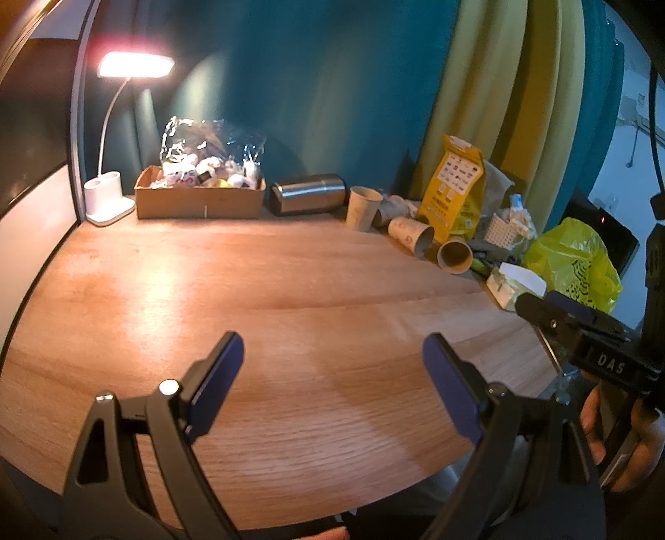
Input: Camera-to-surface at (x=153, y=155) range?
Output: Approximately 39.1 cm.
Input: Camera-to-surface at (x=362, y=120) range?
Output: Approximately 53.2 cm.
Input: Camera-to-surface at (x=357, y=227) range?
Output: Approximately 54.8 cm.
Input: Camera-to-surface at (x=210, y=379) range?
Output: Approximately 7.9 cm.
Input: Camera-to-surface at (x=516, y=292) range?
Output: Approximately 40.6 cm.
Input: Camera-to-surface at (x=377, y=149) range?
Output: Approximately 59.3 cm.
